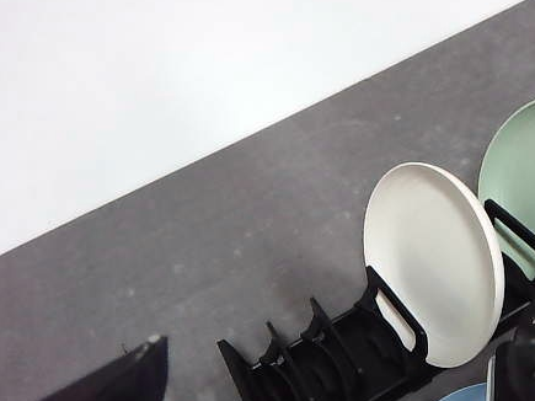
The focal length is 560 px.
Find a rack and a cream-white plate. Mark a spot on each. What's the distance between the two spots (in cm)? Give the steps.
Rack: at (308, 399), depth ≈ 54.9 cm
Cream-white plate: at (431, 262), depth ≈ 55.9 cm
Gap in the image plane ≈ 18.1 cm
Depth gap = 55.9 - 54.9 = 1.0 cm
Distance = √(gap in the image plane² + depth gap²) = √(18.1² + 1.0²) = 18.1 cm
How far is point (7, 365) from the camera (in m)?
0.68
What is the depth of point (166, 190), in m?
0.85
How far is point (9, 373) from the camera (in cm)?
66.7
